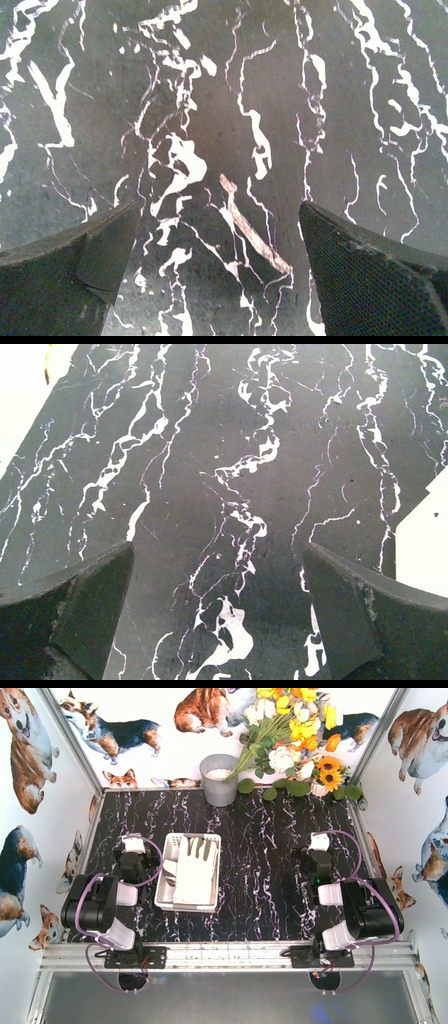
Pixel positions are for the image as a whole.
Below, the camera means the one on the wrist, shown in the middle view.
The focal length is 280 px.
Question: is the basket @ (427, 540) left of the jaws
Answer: no

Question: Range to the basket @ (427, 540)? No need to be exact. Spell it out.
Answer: one hundred seventy-nine millimetres

